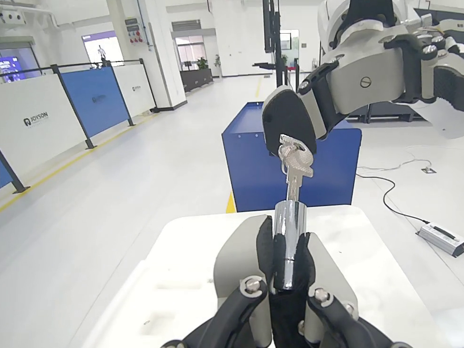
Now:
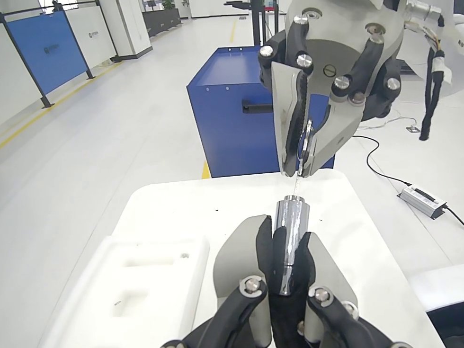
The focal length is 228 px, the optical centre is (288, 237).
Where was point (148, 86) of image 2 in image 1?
[182, 134]
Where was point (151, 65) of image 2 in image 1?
[185, 116]
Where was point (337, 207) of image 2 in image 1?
[356, 240]
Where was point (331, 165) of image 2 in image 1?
[349, 202]
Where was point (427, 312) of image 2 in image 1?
out of view
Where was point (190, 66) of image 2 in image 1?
[219, 117]
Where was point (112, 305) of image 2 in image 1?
[141, 324]
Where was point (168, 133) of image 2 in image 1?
[197, 174]
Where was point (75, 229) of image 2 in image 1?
[105, 258]
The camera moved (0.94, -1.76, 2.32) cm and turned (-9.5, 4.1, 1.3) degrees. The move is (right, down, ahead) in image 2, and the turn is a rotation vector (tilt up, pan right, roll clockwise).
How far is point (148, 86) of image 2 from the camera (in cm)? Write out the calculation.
Same point in image 1: (182, 134)
Lens distortion: too large to triangulate
Estimated depth ≈ 329.8 cm
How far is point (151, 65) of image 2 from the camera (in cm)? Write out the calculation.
Same point in image 1: (185, 116)
Lens distortion: too large to triangulate
Estimated depth ≈ 425.5 cm
